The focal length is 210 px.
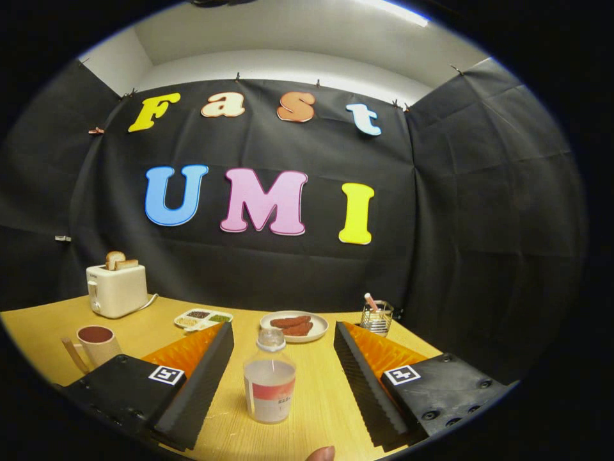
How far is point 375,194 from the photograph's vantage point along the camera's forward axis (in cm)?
91.9

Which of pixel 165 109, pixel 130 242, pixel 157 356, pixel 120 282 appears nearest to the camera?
pixel 157 356

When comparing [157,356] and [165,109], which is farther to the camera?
[165,109]

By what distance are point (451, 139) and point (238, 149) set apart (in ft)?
3.367

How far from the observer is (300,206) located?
860 mm

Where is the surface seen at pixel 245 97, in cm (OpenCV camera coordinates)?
(-31.2, -85.2, 89.8)

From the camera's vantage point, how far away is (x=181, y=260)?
0.762 metres

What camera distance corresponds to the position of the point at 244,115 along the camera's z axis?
88.2 cm

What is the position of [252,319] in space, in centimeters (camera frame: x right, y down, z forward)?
(-15.7, 30.3, 55.9)

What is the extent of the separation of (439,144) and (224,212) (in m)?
1.101

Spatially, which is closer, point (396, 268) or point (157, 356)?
point (157, 356)

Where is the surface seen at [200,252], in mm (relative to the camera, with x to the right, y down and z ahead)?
(-435, 102, 778)

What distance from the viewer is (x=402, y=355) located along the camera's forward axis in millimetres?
83

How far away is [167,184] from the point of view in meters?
0.786

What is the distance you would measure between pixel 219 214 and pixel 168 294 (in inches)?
18.63

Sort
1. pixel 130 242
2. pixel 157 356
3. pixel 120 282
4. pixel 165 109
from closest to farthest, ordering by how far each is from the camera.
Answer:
pixel 157 356 → pixel 120 282 → pixel 130 242 → pixel 165 109

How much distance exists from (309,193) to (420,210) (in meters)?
0.548

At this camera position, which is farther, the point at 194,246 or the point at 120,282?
the point at 194,246

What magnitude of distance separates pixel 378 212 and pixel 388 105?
2.844 feet

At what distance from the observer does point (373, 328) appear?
0.489 meters

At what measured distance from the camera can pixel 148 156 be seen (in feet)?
2.565

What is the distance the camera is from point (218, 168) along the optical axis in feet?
2.719

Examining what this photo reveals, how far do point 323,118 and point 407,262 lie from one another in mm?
921
